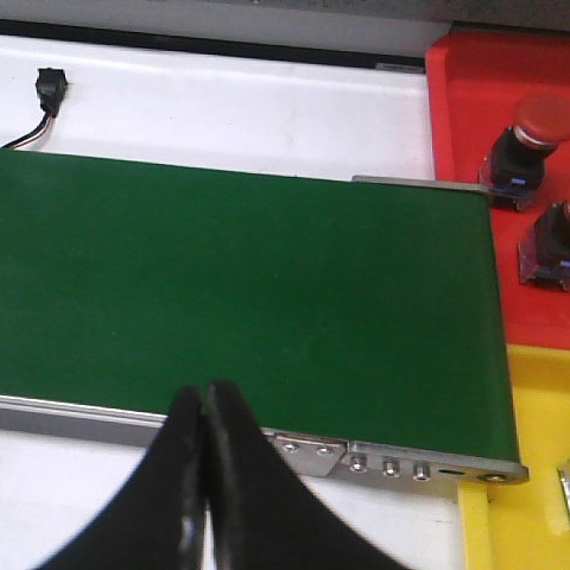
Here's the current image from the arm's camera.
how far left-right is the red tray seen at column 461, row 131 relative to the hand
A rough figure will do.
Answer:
right by 19cm
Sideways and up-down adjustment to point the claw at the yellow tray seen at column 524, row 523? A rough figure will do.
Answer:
right by 17cm and down by 16cm
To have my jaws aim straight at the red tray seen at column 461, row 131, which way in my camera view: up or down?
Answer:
up
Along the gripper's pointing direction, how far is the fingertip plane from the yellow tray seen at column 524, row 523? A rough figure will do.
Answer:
14cm
